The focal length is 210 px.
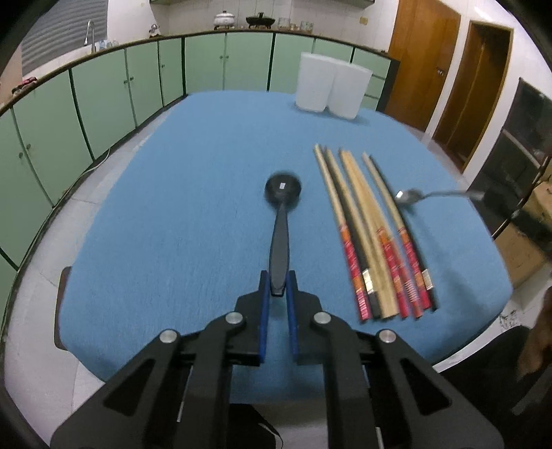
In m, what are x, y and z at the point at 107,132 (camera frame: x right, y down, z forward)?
(-1.173, -0.646, 1.004)

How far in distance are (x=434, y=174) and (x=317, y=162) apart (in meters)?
0.25

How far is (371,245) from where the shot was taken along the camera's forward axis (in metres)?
0.18

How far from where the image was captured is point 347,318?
5.46 inches

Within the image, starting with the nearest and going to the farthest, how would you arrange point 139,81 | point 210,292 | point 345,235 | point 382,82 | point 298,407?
point 298,407, point 210,292, point 345,235, point 139,81, point 382,82

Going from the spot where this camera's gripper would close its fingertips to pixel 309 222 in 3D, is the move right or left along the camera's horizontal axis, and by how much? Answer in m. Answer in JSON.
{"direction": "right", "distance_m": 0.030}

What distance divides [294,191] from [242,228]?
60 millimetres

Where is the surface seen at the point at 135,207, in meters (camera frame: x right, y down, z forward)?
(-0.148, -0.020, 0.185)

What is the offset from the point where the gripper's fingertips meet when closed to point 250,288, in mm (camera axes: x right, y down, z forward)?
(-19, 10, 18)

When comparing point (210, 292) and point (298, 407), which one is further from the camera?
point (210, 292)

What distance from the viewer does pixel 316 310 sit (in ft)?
0.29

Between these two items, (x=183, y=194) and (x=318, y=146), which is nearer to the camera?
(x=183, y=194)

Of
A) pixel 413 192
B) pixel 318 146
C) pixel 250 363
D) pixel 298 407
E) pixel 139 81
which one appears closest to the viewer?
pixel 250 363

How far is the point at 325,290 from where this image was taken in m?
0.15

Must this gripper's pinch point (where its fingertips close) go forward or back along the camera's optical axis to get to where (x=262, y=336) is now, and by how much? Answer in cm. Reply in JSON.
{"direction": "back", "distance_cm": 5.6}

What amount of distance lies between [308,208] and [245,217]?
0.06 meters

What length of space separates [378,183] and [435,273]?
0.438ft

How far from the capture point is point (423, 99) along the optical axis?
6.294 ft

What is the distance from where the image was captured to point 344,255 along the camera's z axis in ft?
0.57

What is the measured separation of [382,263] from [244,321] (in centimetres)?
13.6

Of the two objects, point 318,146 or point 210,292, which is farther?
point 318,146

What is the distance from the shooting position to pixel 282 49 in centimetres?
145.3

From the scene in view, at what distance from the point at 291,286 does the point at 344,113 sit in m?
0.43

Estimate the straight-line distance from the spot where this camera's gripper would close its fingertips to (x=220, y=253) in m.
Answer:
0.06

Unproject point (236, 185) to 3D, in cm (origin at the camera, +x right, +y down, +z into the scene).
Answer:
(-4.2, -4.2, 21.7)

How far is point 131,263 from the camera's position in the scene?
146 mm

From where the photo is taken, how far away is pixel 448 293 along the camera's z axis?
156mm
